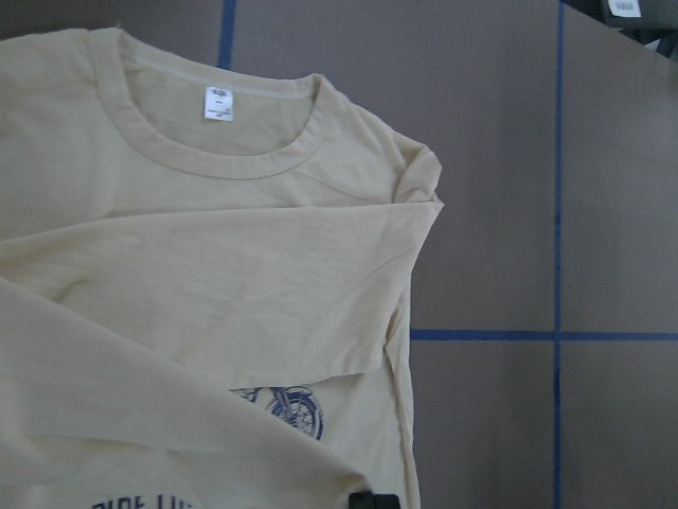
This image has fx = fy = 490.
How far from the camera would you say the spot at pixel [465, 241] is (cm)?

about 46.7 centimeters

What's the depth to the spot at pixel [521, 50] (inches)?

about 20.2 inches

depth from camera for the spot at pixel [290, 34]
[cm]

about 39.1 centimeters

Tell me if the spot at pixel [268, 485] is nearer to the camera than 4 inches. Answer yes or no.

no

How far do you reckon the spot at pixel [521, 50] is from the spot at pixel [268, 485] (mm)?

about 487 millimeters

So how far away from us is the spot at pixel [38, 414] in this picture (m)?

about 0.243 meters

